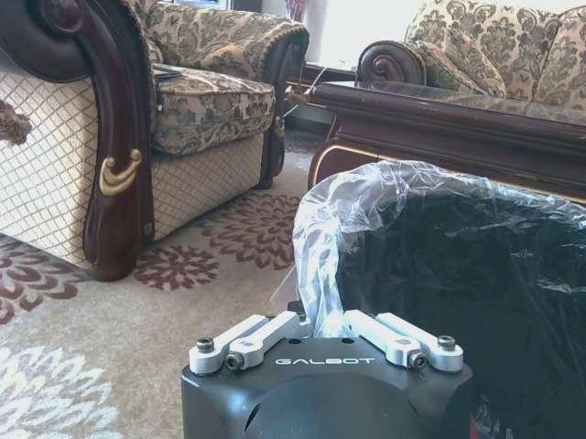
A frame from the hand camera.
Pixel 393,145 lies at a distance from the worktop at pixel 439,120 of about 9 cm.
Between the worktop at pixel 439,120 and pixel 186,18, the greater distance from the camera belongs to pixel 186,18.
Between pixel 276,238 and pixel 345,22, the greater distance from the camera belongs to pixel 345,22.
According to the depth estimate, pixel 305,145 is 232 cm from the camera.
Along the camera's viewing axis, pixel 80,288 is 81 cm out.
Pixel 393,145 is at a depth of 60 cm.
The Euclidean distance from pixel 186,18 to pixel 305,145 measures 111 cm.
